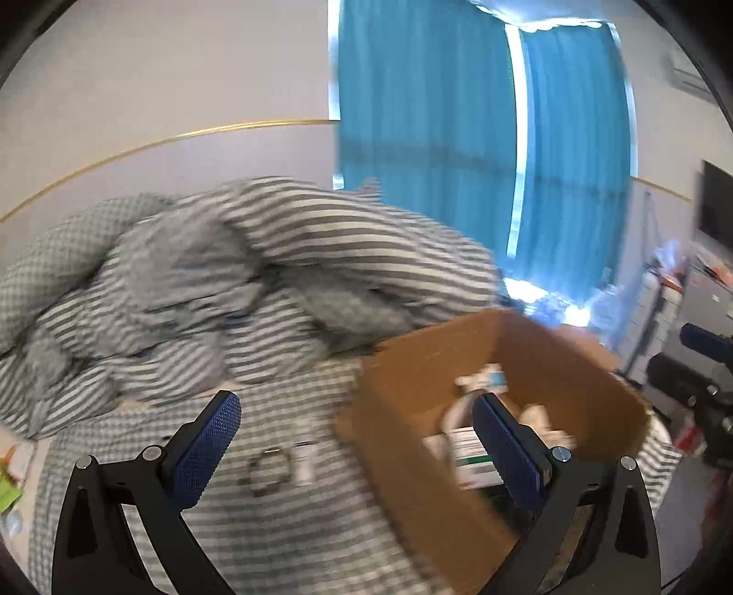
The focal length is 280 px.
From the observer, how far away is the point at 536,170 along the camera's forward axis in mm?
1705

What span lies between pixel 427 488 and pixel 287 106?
4.607ft

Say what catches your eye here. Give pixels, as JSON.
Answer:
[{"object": "bracelet", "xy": [270, 472]}]

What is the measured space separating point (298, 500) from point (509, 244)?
2448mm

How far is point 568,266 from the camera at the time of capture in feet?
5.659

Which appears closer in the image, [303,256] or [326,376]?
[303,256]

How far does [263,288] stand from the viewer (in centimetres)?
46.6

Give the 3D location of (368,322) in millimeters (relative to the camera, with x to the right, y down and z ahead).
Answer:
(18, 13, 418)

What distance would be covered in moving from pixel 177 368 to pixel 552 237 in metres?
2.430

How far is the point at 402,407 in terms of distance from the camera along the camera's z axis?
0.385 meters

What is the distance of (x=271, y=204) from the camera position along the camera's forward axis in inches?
13.87

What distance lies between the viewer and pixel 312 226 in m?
0.354

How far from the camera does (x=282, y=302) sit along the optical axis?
0.477m

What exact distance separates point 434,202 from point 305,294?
1501 mm

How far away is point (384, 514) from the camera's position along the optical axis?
0.275m

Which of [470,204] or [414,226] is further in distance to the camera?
[470,204]

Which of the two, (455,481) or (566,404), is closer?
(455,481)

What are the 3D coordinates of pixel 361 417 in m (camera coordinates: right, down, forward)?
(0.006, 0.114, 0.298)
